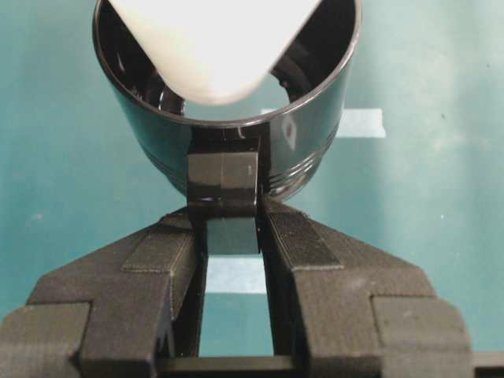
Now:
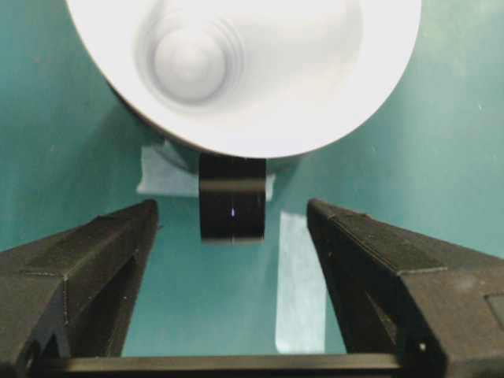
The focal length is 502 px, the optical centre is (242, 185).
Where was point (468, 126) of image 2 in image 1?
[434, 231]
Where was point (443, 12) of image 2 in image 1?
[408, 150]
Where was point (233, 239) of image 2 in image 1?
moved
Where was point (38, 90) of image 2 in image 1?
[117, 219]
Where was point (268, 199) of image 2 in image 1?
hidden
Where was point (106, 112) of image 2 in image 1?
hidden
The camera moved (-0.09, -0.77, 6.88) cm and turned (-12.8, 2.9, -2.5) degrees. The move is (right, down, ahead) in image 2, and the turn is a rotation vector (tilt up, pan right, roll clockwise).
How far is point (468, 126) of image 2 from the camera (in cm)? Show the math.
In image 1: (434, 231)
Lens distortion: small
Corrected for the turn = (434, 231) rotated by (12.8, -2.9, 2.5) degrees = (406, 126)
Shift in x = 406 - 468 = -62 px
Pixels from centre = 406 - 242 = 164 px
Depth = (focal length * move right - pixels from centre * move ahead) / shift = (502 * (-0.09) - 164 * 6.88) / (-62) = (-45.18 - 1128.32) / (-62) = -1173.5 / (-62) = 18.9 cm
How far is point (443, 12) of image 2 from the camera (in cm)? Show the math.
In image 1: (408, 150)
Lens distortion: small
Corrected for the turn = (408, 150) rotated by (12.8, -2.9, 2.5) degrees = (390, 42)
Shift in x = 390 - 443 = -53 px
Pixels from centre = 390 - 242 = 148 px
Depth = (focal length * move right - pixels from centre * move ahead) / shift = (502 * (-0.09) - 148 * 6.88) / (-53) = (-45.18 - 1018.24) / (-53) = -1063.42 / (-53) = 20.1 cm
